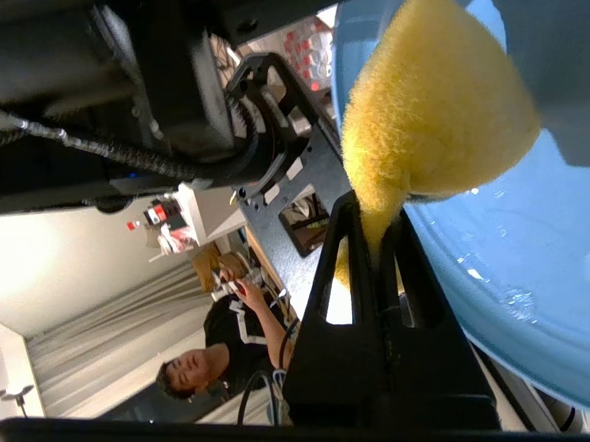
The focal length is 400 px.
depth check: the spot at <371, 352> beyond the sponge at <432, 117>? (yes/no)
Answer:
no
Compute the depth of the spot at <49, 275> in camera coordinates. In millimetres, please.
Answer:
approximately 3502 millimetres
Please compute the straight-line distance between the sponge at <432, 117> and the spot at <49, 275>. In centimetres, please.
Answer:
approximately 402.2 centimetres
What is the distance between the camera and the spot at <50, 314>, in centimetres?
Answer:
approximately 373.4 centimetres
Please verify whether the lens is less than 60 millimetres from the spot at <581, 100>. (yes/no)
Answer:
no
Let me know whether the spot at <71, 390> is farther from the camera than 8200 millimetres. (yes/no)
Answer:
no
